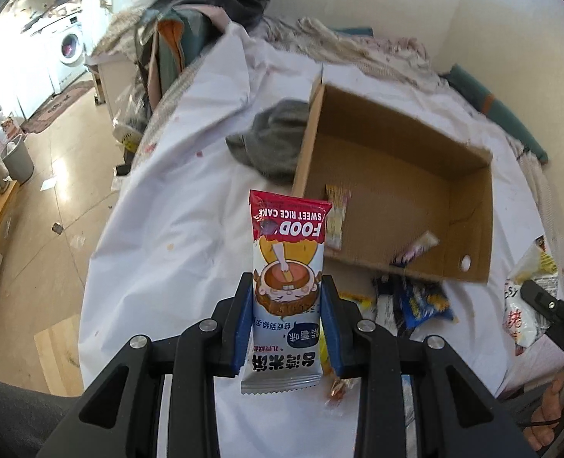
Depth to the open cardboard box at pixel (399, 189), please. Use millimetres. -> About 325 mm from the camera.
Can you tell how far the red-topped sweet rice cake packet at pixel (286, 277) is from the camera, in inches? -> The red-topped sweet rice cake packet at pixel (286, 277) sits about 4.2 in away.
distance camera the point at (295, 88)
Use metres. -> Maybe 0.474 m.
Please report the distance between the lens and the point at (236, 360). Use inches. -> It's 2.7 in away.
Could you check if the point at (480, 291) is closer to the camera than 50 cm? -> Yes
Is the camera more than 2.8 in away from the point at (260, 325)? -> Yes
